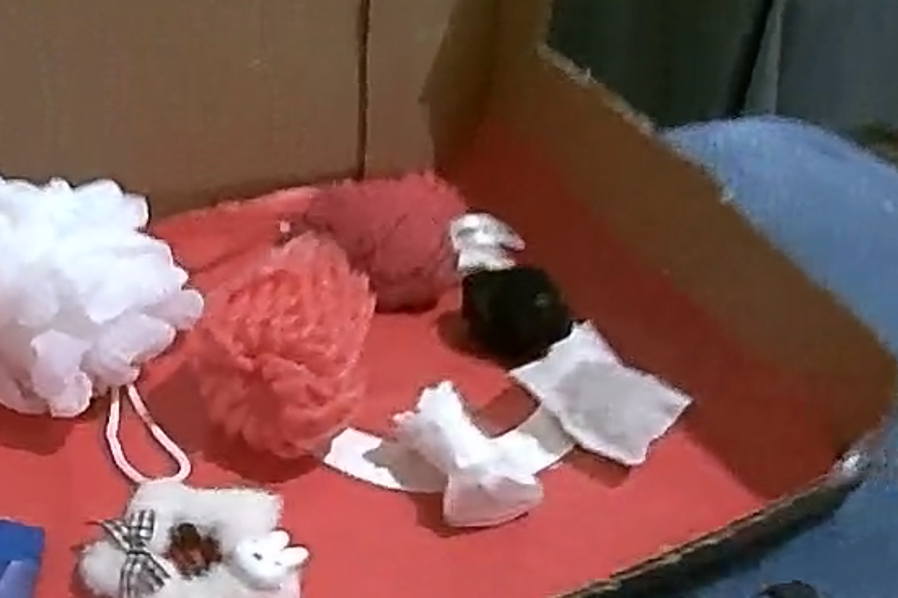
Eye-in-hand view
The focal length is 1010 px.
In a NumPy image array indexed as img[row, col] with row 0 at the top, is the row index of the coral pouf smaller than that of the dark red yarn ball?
no
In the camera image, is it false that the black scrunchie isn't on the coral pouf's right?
yes
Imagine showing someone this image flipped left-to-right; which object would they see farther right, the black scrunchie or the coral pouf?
the coral pouf
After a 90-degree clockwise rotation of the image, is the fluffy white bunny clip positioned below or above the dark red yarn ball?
above
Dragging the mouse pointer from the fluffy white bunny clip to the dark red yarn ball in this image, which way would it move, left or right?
right
